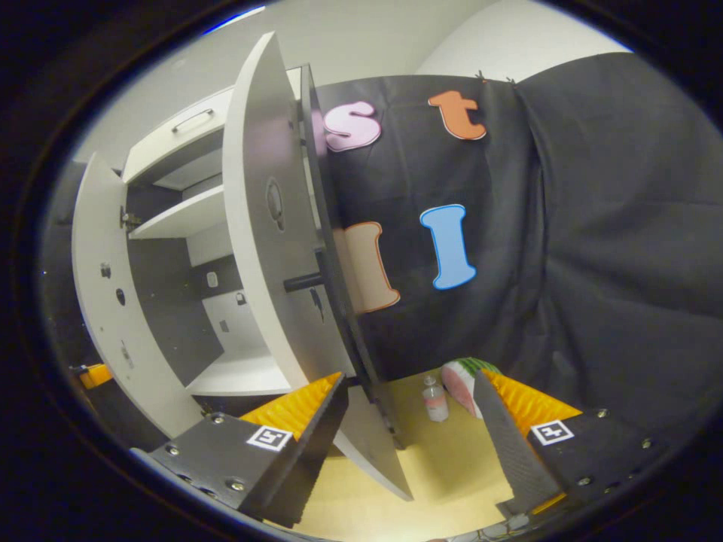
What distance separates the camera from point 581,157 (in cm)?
35.6

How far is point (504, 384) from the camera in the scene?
10.1 cm

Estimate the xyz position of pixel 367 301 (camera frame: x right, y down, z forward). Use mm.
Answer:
(15, 98, 685)

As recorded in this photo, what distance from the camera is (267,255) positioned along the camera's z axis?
5.41 inches

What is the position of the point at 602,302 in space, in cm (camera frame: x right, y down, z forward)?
(58.6, 8.9, 37.0)

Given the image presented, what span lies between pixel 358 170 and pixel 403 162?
12.7 cm

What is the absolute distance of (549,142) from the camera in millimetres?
445

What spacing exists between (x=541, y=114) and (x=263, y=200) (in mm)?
819

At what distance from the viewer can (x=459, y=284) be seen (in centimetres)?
67.0

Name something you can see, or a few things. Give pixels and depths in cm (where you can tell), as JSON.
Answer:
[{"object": "yellow floor", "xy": [451, 467]}, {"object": "small bottle", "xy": [436, 403], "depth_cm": 49.8}]

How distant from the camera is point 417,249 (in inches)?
25.89

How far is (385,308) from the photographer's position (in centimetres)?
69.8

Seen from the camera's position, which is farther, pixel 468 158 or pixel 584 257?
pixel 468 158

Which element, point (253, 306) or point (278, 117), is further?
point (278, 117)

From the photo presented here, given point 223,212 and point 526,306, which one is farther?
point 526,306

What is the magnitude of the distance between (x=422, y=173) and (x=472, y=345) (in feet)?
2.117

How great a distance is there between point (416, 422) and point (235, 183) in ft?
2.263

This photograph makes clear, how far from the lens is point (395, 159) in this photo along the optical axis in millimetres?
617
